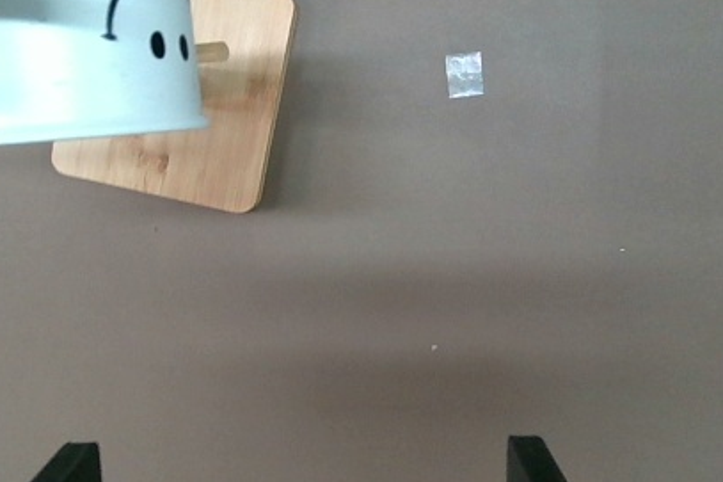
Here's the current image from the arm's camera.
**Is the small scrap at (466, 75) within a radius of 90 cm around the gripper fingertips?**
Yes.

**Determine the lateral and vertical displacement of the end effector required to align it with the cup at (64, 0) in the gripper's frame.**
7.9 cm to the left / 11.8 cm up.

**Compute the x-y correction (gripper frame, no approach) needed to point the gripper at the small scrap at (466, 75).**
8.9 cm to the right / 11.7 cm up.

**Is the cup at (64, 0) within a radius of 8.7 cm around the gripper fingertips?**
No.

